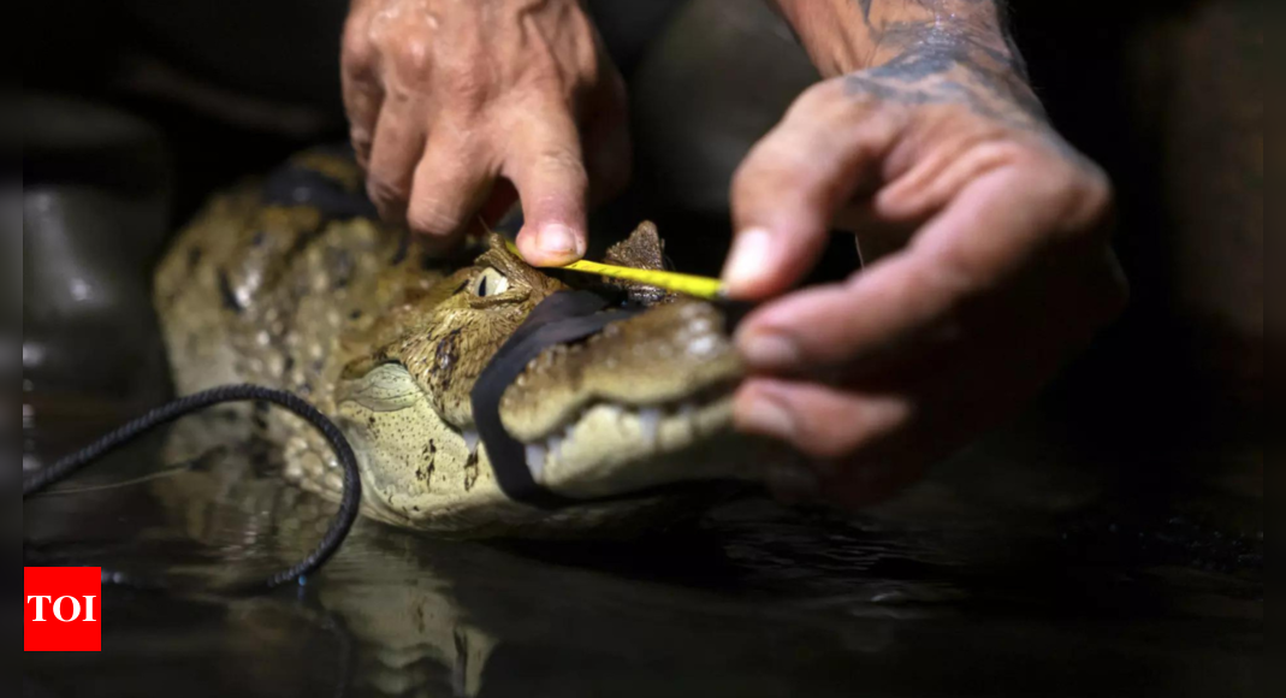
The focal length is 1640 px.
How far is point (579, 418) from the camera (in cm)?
45.5
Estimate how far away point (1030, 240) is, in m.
0.385
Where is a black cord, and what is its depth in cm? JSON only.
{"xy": [202, 403], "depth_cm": 53.6}
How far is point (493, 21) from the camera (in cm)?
60.8
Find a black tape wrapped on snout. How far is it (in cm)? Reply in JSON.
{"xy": [511, 362], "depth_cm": 48.5}
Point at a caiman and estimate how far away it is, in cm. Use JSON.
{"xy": [432, 352], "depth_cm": 56.3}
